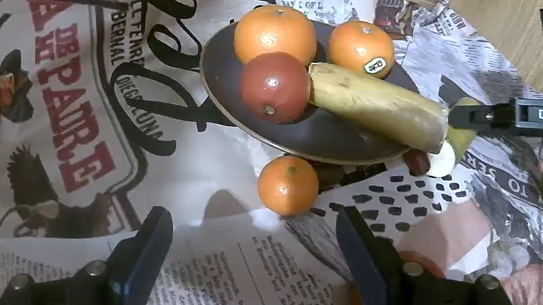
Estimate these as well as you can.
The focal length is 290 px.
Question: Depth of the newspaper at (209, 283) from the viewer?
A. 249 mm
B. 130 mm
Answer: B. 130 mm

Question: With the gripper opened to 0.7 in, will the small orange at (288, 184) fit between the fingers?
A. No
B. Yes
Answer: A. No

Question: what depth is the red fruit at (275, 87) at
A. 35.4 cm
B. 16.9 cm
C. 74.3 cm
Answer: B. 16.9 cm

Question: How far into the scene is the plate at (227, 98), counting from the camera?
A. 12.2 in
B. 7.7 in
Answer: B. 7.7 in

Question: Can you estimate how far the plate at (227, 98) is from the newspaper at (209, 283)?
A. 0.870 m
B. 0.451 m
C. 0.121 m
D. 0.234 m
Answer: C. 0.121 m

